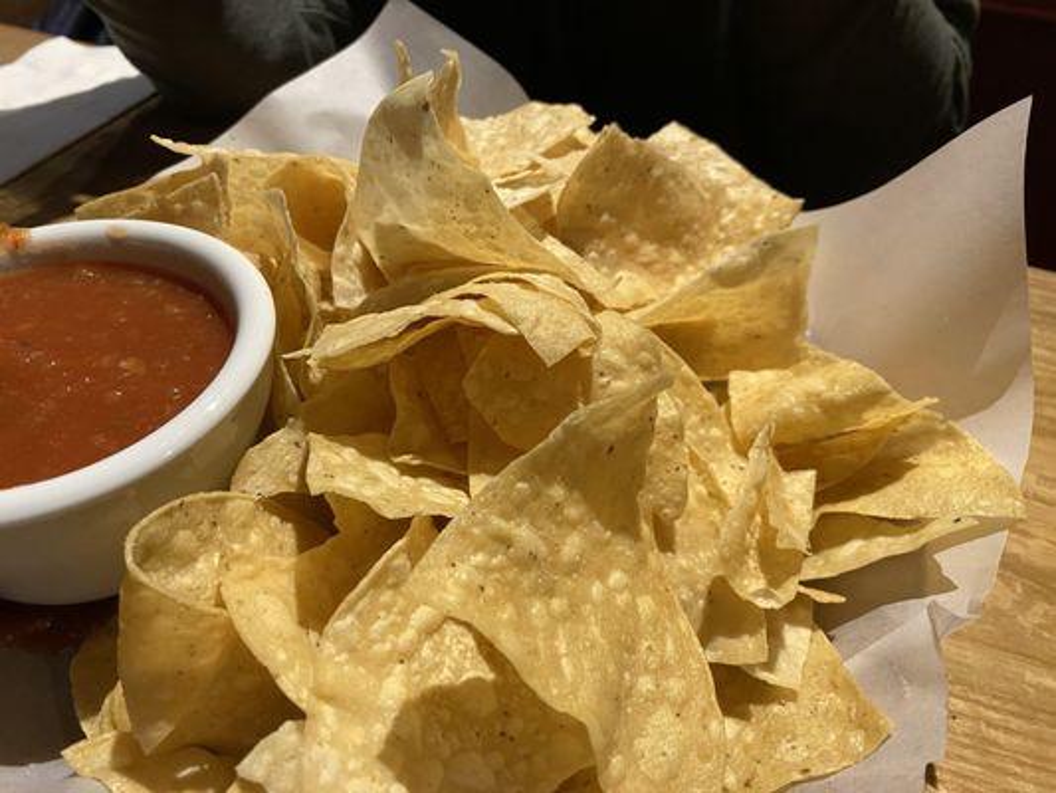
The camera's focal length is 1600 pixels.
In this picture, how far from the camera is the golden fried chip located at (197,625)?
0.341 m.

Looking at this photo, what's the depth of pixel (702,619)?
0.372 m.

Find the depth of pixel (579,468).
0.344 m.

